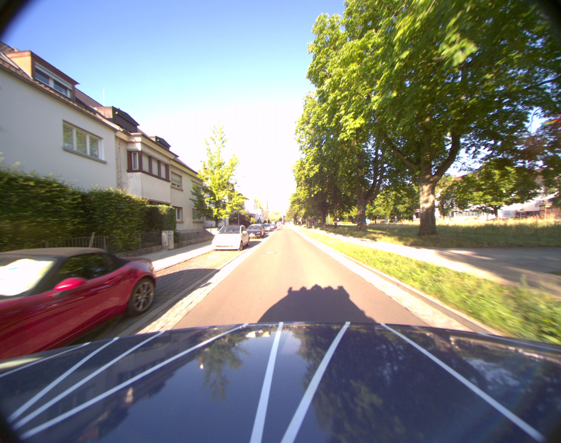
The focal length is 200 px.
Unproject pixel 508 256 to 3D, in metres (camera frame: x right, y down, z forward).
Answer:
(8.11, 1.15, 7.05)

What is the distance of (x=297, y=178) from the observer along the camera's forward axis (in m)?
25.2

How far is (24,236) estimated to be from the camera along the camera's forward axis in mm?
5229

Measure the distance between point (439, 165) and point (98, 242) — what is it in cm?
1758

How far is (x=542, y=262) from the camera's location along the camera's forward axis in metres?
5.98

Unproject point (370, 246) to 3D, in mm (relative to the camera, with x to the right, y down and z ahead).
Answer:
(5032, 1315, 11124)

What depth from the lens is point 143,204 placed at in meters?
10.4

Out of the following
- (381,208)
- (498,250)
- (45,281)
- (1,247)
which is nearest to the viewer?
(45,281)

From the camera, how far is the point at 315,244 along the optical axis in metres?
14.4

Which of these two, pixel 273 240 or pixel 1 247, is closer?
pixel 1 247

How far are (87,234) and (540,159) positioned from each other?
19.4 meters

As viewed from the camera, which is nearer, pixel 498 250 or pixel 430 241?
pixel 498 250

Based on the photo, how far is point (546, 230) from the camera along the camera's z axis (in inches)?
486

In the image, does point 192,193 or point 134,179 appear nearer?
point 134,179

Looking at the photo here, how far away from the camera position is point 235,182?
21.8m

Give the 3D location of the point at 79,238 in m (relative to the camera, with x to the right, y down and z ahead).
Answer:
(-7.73, 0.55, 7.55)

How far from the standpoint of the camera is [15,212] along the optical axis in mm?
5071

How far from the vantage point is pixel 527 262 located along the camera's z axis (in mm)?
6023

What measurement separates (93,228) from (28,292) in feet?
23.4

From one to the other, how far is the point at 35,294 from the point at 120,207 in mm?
7511

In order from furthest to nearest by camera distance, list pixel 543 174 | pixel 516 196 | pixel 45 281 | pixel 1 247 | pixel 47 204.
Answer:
pixel 516 196
pixel 543 174
pixel 47 204
pixel 1 247
pixel 45 281

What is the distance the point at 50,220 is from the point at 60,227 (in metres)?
0.34

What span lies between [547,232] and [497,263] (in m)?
8.76
